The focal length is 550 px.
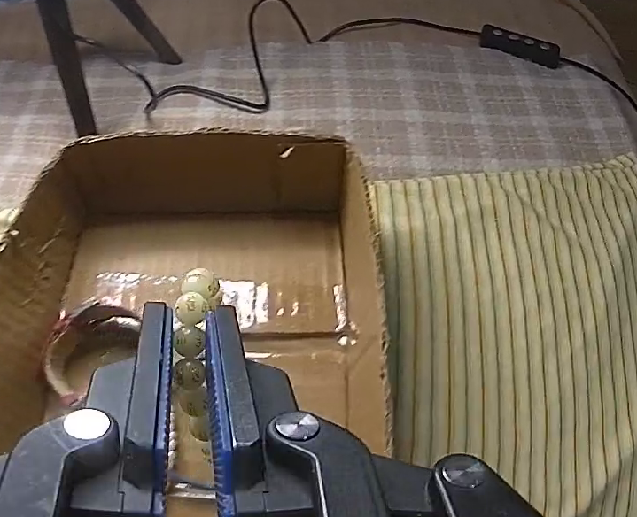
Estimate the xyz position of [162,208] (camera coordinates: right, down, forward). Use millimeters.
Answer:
(-93, -29, 315)

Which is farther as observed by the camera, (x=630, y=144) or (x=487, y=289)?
(x=630, y=144)

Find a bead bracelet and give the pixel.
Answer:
(195, 331)

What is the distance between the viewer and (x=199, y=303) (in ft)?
0.423

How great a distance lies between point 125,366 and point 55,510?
1.56 inches

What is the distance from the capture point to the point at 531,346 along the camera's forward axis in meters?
0.284

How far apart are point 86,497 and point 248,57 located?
386 mm

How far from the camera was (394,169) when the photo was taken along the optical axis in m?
0.348

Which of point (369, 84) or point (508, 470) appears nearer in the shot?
point (508, 470)

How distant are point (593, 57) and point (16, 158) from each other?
48.5 centimetres

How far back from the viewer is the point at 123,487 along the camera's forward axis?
7.3 cm

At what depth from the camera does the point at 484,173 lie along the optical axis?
341mm

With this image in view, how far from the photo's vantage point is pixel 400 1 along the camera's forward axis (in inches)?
17.58

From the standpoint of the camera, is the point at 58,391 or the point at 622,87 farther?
the point at 622,87

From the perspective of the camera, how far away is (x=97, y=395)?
0.090 m

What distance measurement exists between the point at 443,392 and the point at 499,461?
0.048m

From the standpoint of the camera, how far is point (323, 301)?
0.293 metres

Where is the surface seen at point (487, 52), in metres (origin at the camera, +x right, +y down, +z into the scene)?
(0.146, -0.159, 0.410)
